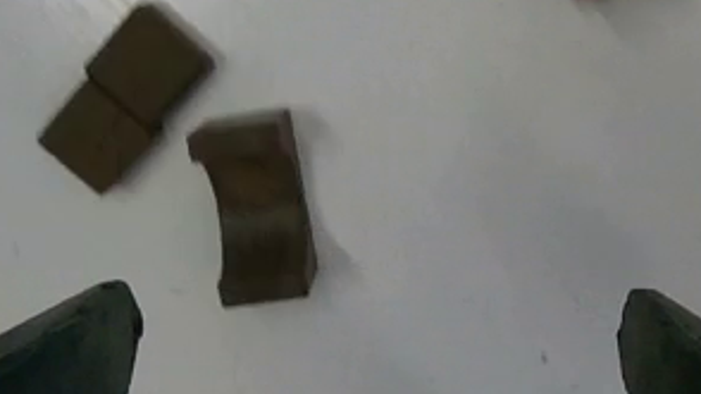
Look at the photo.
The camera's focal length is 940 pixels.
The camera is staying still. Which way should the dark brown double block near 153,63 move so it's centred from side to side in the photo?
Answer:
right
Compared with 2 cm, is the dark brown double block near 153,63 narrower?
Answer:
no
